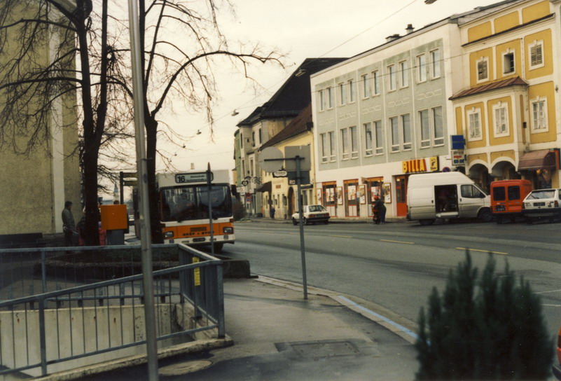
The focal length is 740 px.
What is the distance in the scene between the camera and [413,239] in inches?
1098

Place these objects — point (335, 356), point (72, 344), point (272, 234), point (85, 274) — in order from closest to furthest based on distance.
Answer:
point (335, 356) → point (72, 344) → point (85, 274) → point (272, 234)

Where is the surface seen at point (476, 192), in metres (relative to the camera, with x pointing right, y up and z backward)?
(10.31, -0.09, -39.12)

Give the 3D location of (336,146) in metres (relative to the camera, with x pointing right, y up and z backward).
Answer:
(4.72, 3.75, -62.75)

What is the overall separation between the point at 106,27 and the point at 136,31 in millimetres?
15517

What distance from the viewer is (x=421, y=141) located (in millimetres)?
49656

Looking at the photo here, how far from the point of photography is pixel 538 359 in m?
3.51

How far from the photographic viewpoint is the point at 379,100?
55.5 metres

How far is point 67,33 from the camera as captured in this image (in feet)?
66.6

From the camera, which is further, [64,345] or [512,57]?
[512,57]

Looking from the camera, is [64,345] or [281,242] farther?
[281,242]

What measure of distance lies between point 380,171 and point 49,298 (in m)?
47.5

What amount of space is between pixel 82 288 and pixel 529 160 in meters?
33.8

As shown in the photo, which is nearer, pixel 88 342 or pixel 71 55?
pixel 88 342

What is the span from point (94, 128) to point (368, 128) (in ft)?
127

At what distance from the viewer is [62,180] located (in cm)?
2994

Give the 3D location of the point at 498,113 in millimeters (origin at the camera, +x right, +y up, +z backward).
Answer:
(12209, 4338, -41719)

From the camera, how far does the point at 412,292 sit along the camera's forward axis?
45.8 ft

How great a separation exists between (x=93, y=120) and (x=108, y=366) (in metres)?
13.6

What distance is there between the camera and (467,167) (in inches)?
1759

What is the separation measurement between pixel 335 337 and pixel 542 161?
31401mm

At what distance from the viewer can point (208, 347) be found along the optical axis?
866 cm

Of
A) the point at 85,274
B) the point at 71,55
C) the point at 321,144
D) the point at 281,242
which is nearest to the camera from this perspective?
the point at 85,274
